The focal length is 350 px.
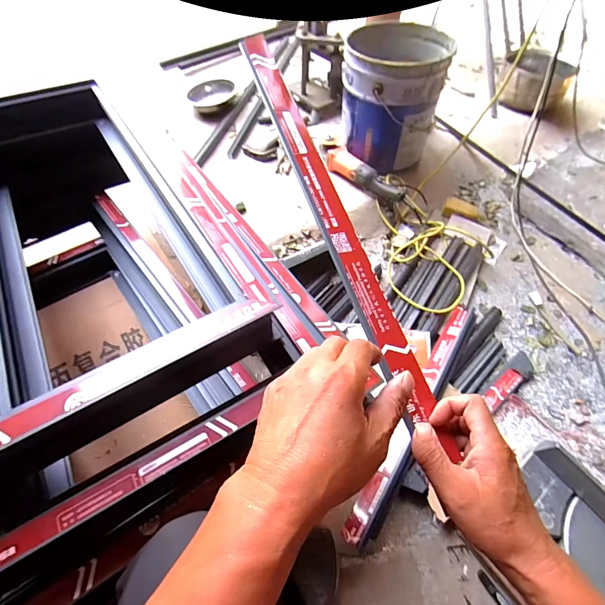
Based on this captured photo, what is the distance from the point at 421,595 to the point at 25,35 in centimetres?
247.5

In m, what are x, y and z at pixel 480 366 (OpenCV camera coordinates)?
(0.430, 0.156, 0.836)

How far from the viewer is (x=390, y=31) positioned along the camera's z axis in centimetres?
94.9

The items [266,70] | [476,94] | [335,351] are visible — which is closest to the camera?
[335,351]

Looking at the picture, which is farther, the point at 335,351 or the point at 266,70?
the point at 266,70

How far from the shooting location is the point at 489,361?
849 mm

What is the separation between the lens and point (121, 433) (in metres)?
0.69

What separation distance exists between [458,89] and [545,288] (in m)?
0.97

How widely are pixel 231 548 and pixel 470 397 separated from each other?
241mm

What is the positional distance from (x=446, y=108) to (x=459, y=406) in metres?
1.41

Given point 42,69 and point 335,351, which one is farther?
point 42,69

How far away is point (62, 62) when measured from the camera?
4.847ft

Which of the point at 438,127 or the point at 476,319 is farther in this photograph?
the point at 438,127

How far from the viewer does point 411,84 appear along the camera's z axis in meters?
0.86

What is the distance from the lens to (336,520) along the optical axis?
65.6 centimetres

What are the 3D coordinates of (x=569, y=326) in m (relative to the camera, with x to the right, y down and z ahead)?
(0.725, 0.065, 0.937)

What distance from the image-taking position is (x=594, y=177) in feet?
4.04

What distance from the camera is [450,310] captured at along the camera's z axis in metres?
0.88

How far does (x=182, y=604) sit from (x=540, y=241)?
125.5 cm

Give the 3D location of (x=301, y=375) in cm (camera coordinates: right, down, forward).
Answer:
(-0.1, 5.5, 25.9)

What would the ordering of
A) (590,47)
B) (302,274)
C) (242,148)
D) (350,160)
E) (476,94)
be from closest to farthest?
(302,274) → (350,160) → (242,148) → (476,94) → (590,47)

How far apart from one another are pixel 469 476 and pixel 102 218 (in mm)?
848

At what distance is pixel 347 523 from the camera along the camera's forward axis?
0.63m
